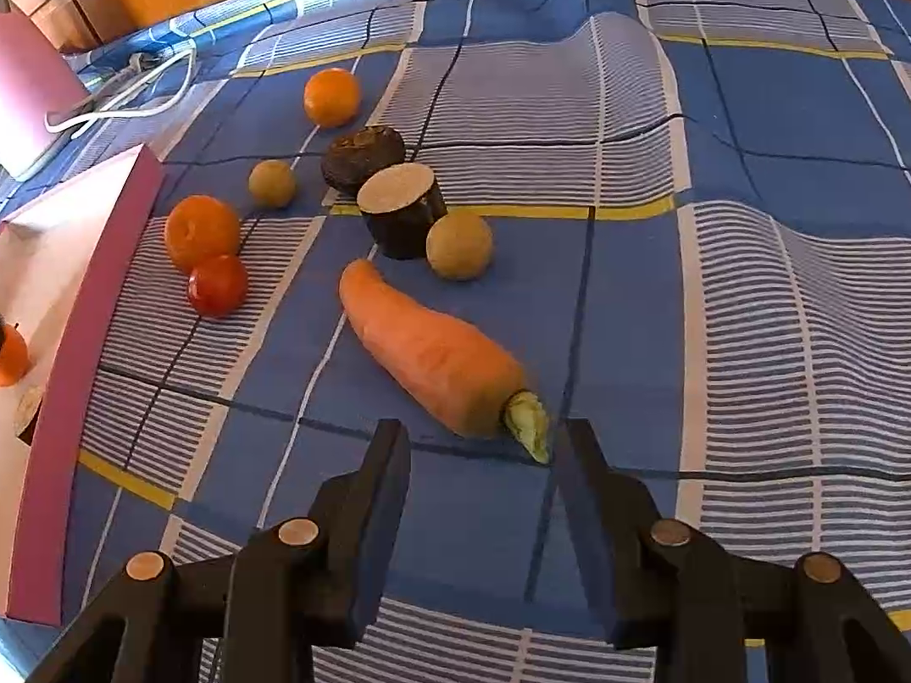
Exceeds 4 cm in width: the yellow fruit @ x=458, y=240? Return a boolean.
false
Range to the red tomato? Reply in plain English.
The distance from the camera to the red tomato is 21.2 cm.
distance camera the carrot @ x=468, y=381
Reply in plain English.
The distance between the camera and the carrot @ x=468, y=381 comes out to 14.9 cm.
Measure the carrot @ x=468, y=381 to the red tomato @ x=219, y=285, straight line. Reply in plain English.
Going straight from the carrot @ x=468, y=381 to the red tomato @ x=219, y=285 covers 13.2 cm.
